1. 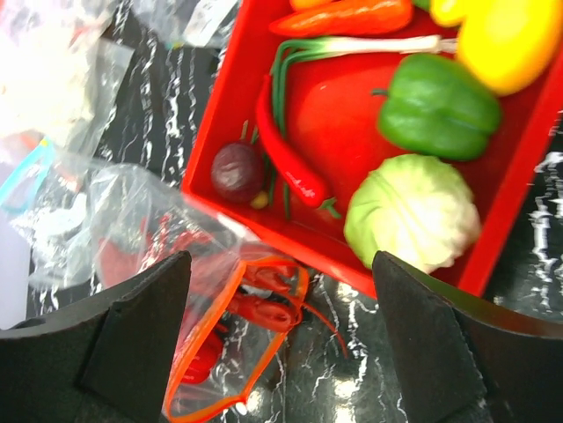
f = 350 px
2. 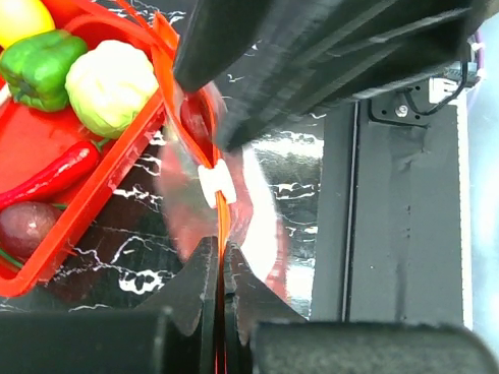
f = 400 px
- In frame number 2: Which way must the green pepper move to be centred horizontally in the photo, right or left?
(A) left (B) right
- B
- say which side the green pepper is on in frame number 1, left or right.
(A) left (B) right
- B
